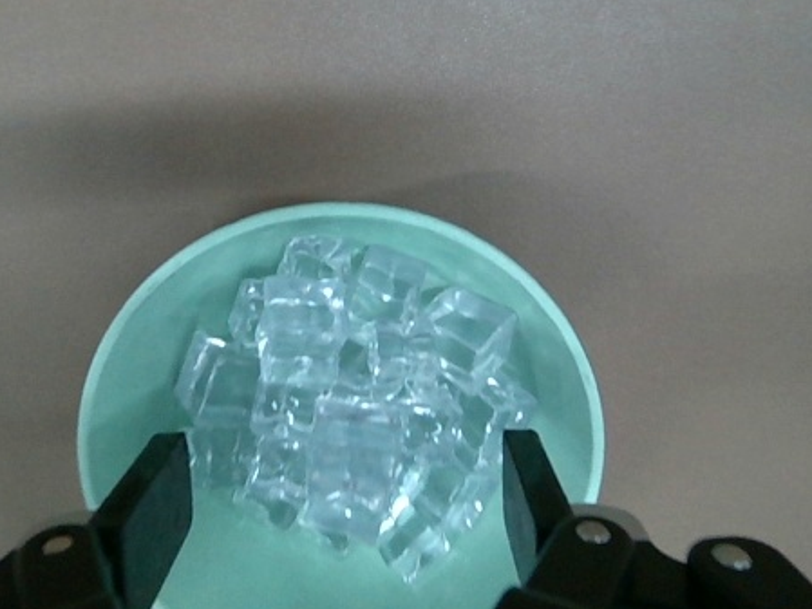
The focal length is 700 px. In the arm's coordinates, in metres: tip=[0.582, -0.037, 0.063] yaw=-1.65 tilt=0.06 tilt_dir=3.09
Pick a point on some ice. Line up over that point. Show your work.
Ice: pixel (351, 414)
Spot straight below the gripper: (352, 381)
Gap right in the image ≈ 0.000 m
Gap up in the image ≈ -0.010 m
Image right, in the arm's axes = (cos(yaw), sin(yaw)) = (cos(-1.65), sin(-1.65)) = (-0.079, -0.997)
Image up, in the arm's axes = (-sin(yaw), cos(yaw)) = (0.997, -0.079)
Move = gap right × image right + gap up × image up = 0.000 × (-0.079, -0.997) + (-0.010) × (0.997, -0.079) = (-0.010, 0.001) m
Goal = tip + move = (0.582, -0.037) + (-0.010, 0.001) = (0.572, -0.036) m
Distance to move = √((-0.010)² + 0.001²) = 0.010 m
Lined up before moving (within 0.02 m)? 0.010 < 0.02, so yes
